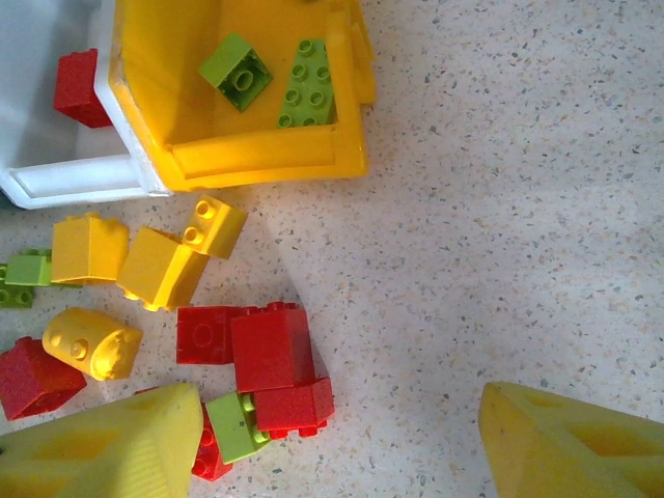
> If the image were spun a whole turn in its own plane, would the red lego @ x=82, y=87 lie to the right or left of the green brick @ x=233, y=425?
left
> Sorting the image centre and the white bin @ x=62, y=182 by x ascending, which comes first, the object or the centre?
the object
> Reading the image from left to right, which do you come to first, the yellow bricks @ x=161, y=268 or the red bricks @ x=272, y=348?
the yellow bricks
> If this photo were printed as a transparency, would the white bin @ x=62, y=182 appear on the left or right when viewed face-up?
left
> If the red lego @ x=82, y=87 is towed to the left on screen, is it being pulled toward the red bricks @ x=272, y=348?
no
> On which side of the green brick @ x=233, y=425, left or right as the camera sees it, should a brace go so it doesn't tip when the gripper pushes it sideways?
left
